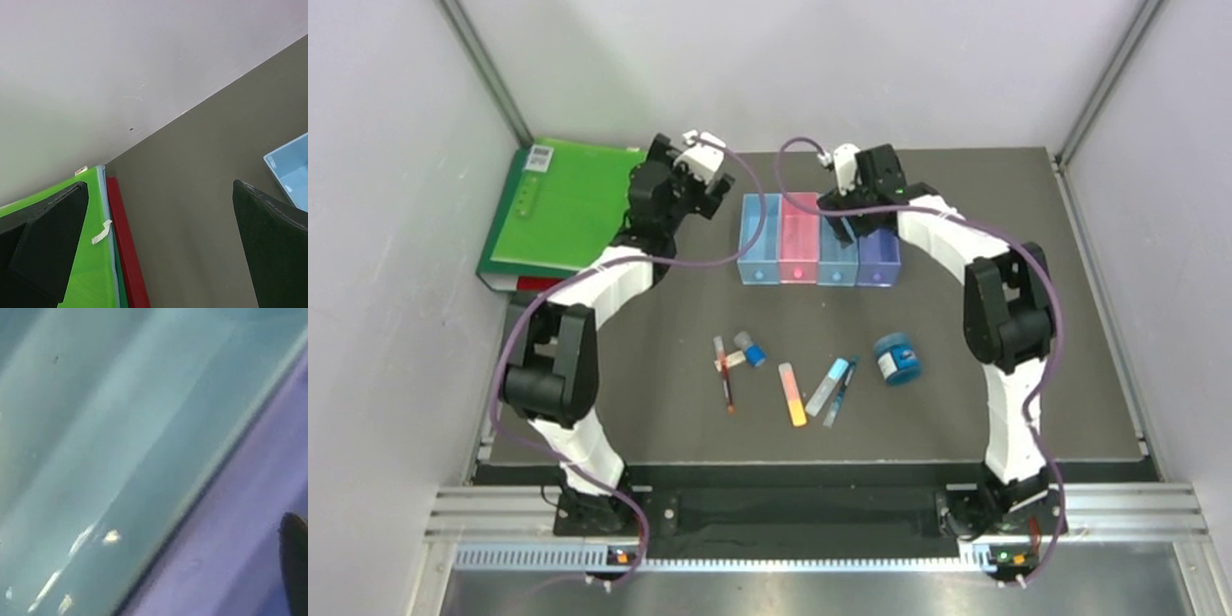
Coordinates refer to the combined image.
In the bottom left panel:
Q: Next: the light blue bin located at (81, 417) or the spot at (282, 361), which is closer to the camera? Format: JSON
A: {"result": "spot at (282, 361)"}
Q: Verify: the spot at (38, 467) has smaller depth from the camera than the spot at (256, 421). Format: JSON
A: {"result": false}
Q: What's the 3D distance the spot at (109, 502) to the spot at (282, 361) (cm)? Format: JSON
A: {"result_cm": 9}
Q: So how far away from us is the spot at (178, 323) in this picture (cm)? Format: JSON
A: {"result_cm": 20}
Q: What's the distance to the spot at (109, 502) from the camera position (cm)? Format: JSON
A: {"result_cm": 21}
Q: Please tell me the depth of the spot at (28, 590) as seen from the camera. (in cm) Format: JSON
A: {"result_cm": 21}
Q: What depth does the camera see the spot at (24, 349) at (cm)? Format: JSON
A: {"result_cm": 20}
